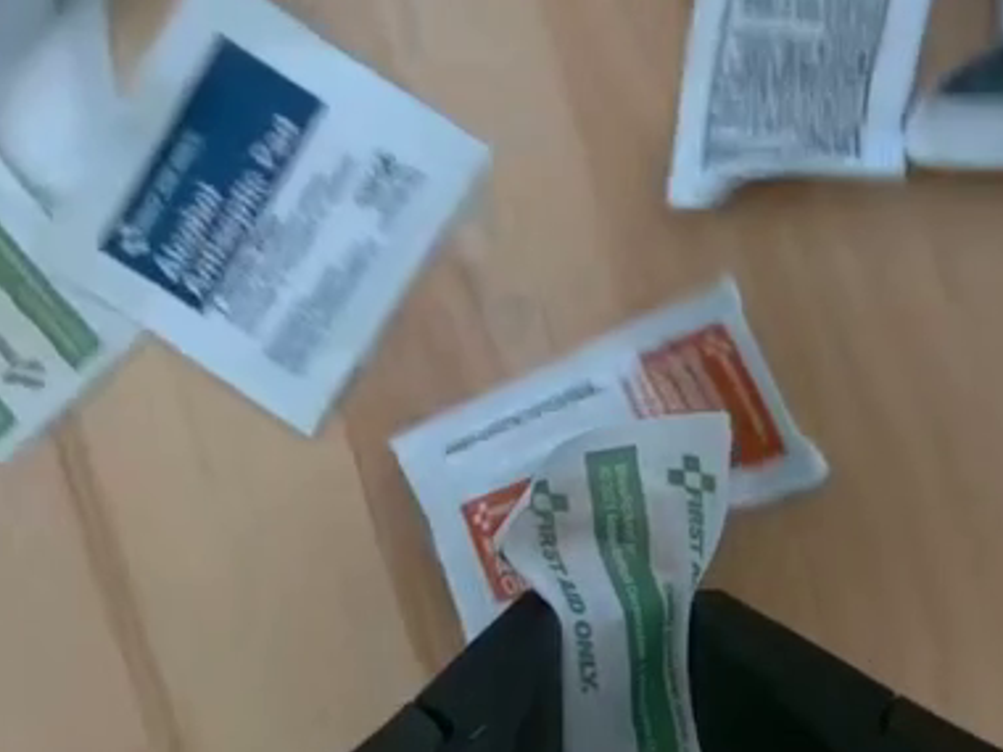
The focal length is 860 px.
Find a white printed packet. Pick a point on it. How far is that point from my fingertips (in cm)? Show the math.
Where the fingertips would meet: at (616, 618), depth ≈ 11.0 cm
White printed packet: at (803, 51), depth ≈ 11.3 cm
Ahead = object depth - fingertip depth = 11.3 - 11.0 = 0.3 cm
Right of the fingertips ≈ 2.5 cm
Down from the fingertips ≈ -7.5 cm
Distance = √(ahead² + right² + down²) = √(0.3² + 2.5² + (-7.5)²) = 7.9 cm
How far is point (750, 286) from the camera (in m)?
0.123
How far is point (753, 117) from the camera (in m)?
0.115
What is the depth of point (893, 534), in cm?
12.5
